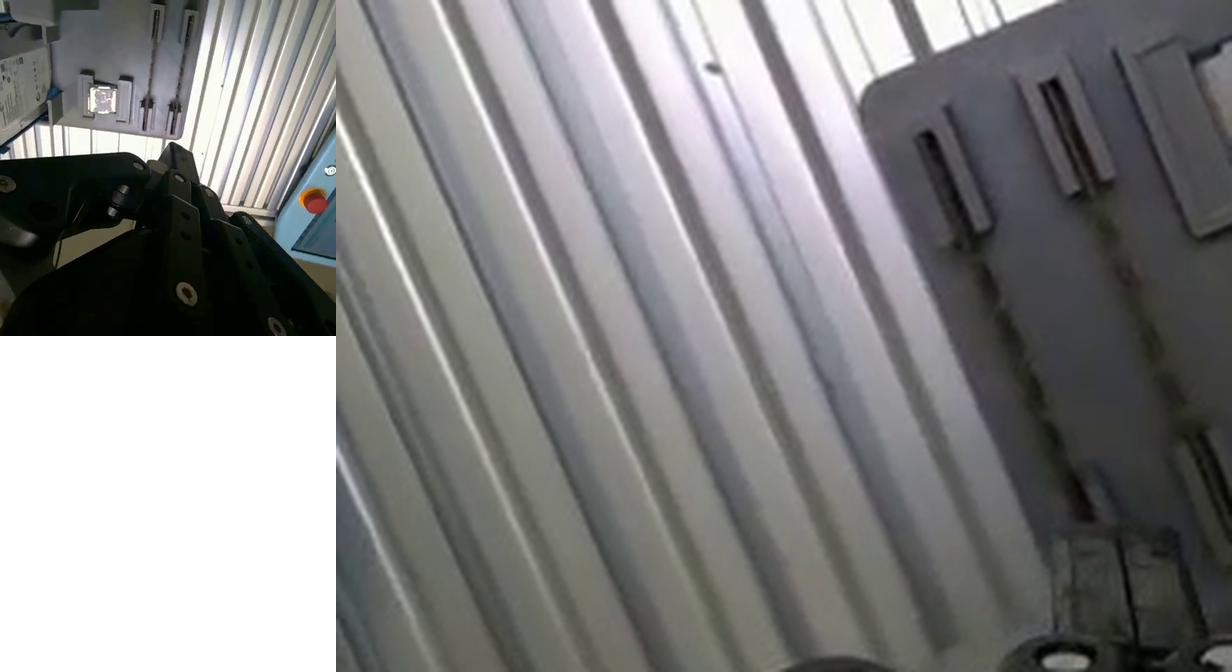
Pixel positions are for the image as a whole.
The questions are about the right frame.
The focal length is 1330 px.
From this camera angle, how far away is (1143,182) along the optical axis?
0.356 metres

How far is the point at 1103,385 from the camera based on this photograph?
368 mm

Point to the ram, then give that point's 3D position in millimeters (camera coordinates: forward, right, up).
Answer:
[1116, 326], at (364, 93, 2)

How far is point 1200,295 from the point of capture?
1.179 ft

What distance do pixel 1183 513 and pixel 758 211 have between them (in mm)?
148

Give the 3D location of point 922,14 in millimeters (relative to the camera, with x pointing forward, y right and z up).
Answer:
(368, 39, 91)

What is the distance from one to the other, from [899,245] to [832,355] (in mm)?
37

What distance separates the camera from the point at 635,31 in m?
0.383

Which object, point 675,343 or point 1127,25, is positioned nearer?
point 1127,25

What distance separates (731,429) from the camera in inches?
15.58

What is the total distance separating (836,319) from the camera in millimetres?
386

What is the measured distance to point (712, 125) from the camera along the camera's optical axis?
0.383 m

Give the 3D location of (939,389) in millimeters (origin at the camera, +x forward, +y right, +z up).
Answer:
(383, 45, -15)

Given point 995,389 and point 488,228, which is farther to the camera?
point 488,228

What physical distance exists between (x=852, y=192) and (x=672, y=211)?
52 millimetres

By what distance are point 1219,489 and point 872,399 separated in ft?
0.334

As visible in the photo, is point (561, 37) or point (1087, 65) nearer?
point (1087, 65)

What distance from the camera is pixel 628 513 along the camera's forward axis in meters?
0.405
